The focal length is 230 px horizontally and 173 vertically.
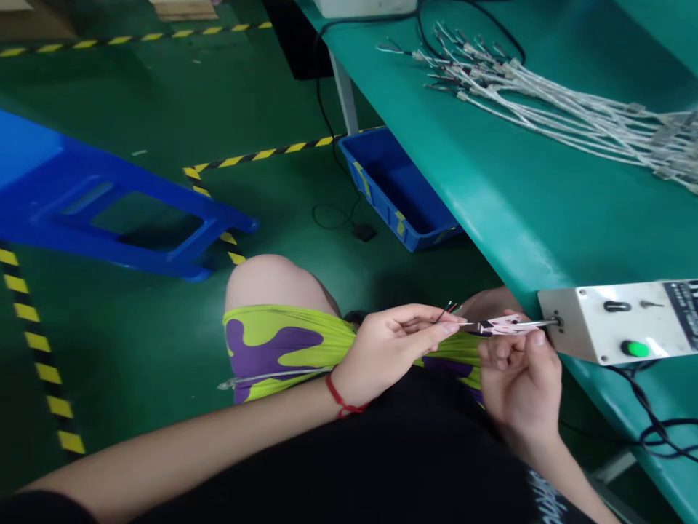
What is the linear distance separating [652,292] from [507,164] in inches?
10.51

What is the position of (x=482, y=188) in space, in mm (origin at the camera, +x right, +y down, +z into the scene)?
(173, -131, 267)

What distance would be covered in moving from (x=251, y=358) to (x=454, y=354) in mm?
345

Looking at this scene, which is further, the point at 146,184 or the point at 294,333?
the point at 146,184

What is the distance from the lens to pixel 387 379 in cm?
20.6

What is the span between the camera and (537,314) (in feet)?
0.713

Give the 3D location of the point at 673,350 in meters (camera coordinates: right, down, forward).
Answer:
(0.292, 0.109, 0.134)

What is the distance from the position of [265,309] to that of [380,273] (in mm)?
642

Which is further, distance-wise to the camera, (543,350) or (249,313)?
(249,313)

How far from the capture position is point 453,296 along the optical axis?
3.048 feet

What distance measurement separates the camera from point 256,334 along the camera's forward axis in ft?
1.433

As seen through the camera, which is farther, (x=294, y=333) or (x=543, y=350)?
(x=294, y=333)

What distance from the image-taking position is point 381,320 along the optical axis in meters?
0.231

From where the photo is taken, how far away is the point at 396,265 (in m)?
1.007

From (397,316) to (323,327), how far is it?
246 millimetres

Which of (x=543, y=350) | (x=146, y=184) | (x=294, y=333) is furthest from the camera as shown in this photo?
(x=146, y=184)

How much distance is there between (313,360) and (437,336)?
0.269 m

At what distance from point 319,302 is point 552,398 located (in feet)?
1.382

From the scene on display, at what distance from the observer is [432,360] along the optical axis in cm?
39.7

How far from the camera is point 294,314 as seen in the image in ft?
1.468

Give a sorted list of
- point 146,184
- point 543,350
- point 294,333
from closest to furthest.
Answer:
point 543,350 < point 294,333 < point 146,184

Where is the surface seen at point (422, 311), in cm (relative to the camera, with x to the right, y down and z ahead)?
(7.5, 6.8, 22.6)

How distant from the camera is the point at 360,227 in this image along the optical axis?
1048 mm
